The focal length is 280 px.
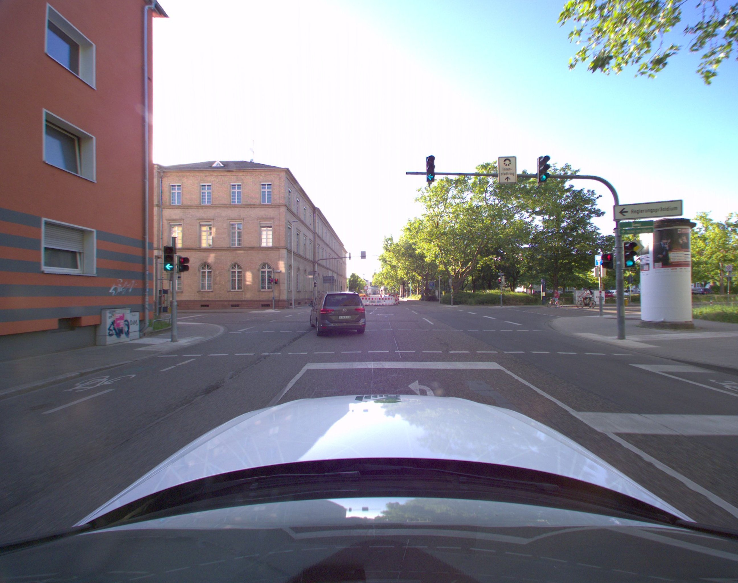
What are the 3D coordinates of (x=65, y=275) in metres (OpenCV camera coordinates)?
(-8.31, -0.37, 7.43)

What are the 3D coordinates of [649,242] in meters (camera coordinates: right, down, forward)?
(10.80, -1.81, 10.85)

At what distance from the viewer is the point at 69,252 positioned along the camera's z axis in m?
8.09

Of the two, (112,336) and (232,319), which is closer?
(112,336)

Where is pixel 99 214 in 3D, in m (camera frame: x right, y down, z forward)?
(-8.36, -2.27, 8.39)

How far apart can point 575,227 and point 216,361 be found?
3510 cm

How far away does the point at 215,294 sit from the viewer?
2701 cm

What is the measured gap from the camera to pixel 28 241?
6.64 meters

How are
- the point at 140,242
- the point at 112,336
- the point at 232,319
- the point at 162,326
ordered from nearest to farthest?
1. the point at 112,336
2. the point at 140,242
3. the point at 162,326
4. the point at 232,319

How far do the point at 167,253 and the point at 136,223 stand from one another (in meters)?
1.93

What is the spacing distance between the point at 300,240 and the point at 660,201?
29.9 metres

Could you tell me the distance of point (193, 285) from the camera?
27.1 metres

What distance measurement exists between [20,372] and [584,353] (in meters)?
12.4

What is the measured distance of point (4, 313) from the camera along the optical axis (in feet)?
20.4

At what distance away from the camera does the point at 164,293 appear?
12368 mm

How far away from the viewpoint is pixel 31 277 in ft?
22.1

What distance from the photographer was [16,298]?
21.0 feet

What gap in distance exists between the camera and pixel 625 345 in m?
8.05

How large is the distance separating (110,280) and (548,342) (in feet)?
45.4

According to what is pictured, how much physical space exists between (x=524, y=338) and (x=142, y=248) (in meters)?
13.6

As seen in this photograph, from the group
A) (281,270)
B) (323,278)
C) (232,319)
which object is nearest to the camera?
(232,319)

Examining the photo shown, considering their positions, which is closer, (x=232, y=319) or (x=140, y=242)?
(x=140, y=242)

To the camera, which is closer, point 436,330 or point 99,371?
point 99,371
